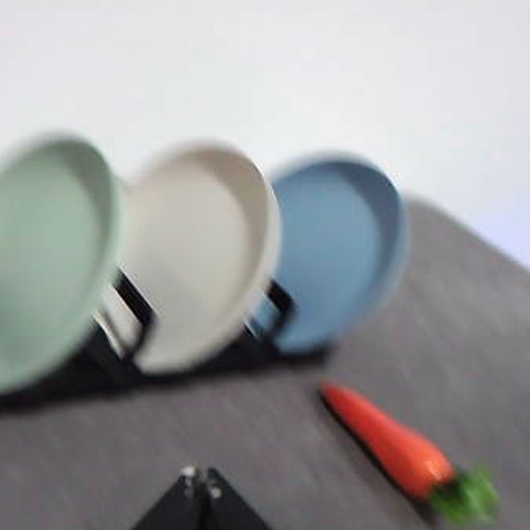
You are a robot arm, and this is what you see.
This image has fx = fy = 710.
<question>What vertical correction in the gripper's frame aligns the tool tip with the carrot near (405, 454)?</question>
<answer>0.196 m down</answer>
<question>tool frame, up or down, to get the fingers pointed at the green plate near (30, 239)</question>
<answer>down</answer>
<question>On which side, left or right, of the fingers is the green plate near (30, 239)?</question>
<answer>left</answer>
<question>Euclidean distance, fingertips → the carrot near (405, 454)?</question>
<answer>0.447 m</answer>
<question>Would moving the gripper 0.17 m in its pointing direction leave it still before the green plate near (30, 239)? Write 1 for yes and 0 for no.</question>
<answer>1</answer>
